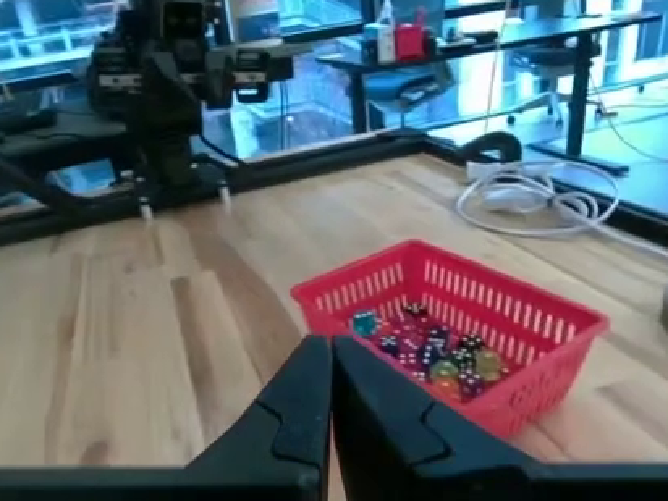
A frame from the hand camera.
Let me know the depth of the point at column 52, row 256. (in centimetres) 58.9cm
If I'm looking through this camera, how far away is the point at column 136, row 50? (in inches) 20.2in
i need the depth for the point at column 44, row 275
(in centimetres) 54.0cm
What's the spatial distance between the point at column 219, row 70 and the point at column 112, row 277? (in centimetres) 23.8cm
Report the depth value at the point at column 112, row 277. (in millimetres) 524mm
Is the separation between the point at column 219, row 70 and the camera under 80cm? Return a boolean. true
